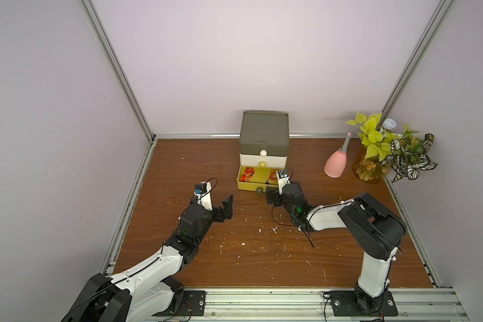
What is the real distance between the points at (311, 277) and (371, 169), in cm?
50.8
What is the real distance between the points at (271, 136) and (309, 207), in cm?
31.6
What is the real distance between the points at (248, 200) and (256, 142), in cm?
25.7
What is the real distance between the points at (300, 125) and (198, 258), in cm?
82.0
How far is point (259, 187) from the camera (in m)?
0.99
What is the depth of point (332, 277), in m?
0.80
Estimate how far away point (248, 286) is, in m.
0.79
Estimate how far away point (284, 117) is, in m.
1.02
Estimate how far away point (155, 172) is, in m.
1.11
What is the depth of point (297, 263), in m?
0.83
